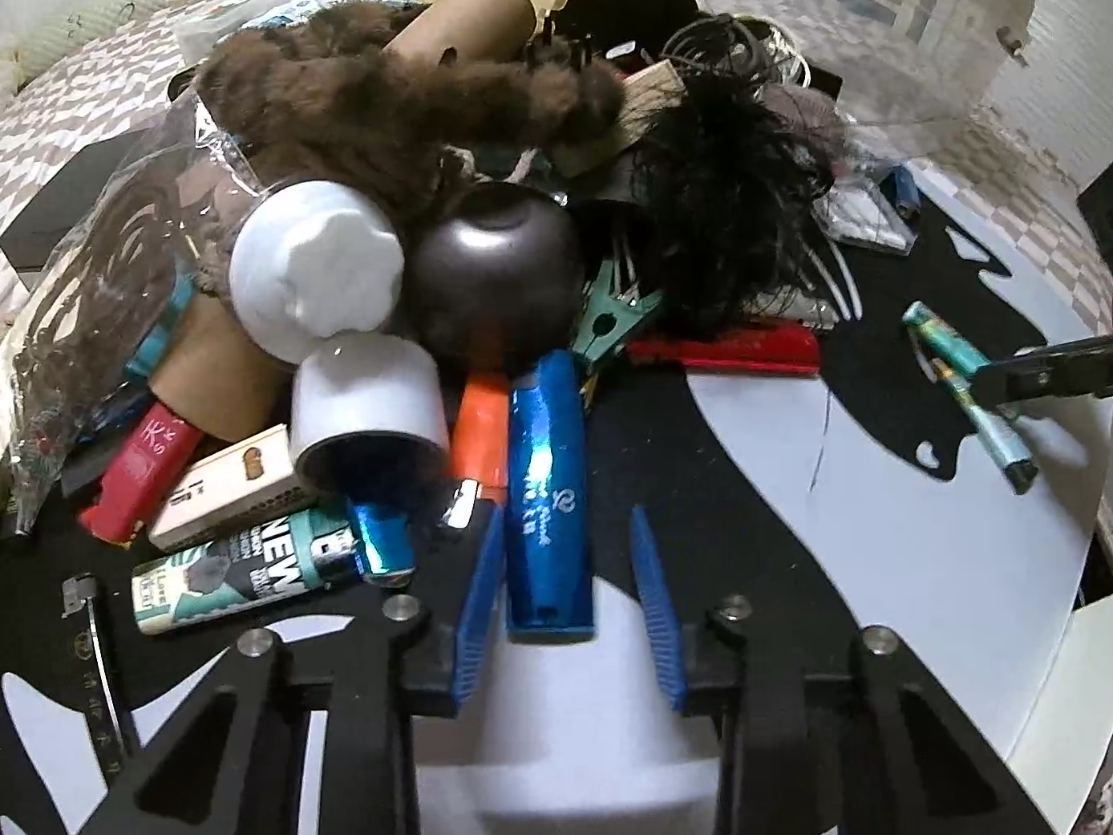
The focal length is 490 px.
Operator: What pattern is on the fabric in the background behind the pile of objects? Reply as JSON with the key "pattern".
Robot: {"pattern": "checkered"}
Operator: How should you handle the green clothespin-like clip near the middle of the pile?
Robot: Grip it gently and lift it slowly so it doesn't drag the things around it.
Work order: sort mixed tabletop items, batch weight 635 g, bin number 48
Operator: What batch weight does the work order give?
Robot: The work order gives a batch weight of 635 g.
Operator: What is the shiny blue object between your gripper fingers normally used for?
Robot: Making a flame
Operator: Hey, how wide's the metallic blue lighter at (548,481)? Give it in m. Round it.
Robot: In reality, the metallic blue lighter at (548,481) is 0.02 m wide.
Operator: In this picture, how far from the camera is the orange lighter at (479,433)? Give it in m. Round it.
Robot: The orange lighter at (479,433) is at a depth of 0.14 m.
